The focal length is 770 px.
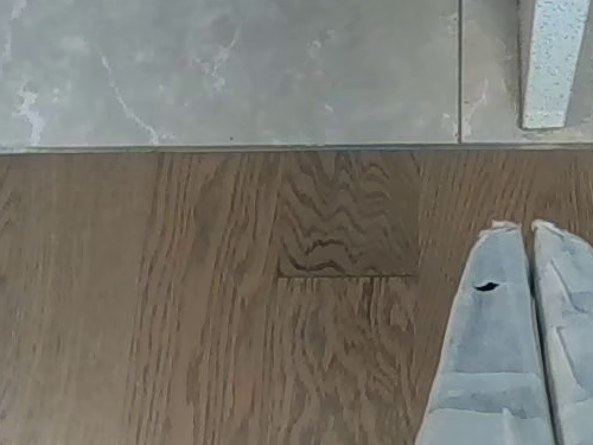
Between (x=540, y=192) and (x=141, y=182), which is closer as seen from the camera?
(x=540, y=192)

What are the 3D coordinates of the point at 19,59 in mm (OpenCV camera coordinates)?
(-278, -165, 896)

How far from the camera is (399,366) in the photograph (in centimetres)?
68.7

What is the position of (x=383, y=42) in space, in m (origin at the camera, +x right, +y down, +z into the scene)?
(0.093, -0.186, 0.821)

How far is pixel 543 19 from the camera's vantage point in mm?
589

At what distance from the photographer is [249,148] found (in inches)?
31.59

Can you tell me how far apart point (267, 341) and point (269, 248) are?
90 millimetres

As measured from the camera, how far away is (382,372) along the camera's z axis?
68.8cm

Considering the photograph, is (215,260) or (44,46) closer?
(215,260)

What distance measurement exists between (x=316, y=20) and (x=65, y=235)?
33.2cm

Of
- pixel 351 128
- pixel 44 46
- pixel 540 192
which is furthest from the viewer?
pixel 44 46

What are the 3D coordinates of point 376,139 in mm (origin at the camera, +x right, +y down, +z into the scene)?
(82, -81, 779)

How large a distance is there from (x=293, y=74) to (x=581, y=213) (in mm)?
327

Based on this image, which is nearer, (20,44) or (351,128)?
(351,128)

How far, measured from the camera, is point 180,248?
30.51 inches

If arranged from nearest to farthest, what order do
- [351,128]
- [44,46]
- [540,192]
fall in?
[540,192], [351,128], [44,46]

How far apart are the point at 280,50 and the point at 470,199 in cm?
26.0

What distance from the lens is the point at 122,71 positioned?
866 millimetres

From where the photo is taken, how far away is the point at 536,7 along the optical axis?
0.580 metres

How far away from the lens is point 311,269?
74.0 centimetres

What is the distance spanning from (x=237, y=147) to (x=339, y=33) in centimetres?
16.3

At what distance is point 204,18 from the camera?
0.875 meters

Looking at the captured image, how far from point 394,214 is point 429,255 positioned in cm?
5.5
